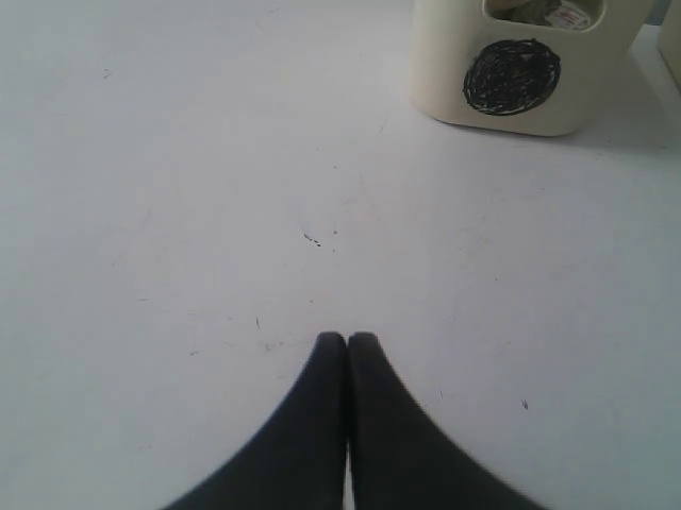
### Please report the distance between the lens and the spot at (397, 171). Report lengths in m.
0.371 meters

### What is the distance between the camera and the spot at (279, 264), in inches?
11.5 inches

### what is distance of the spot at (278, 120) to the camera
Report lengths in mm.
407 millimeters

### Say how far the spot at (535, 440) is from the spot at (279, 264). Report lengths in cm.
15.3 centimeters

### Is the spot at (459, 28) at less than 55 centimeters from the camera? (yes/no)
yes

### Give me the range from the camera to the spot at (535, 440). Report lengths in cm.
22.9 centimeters

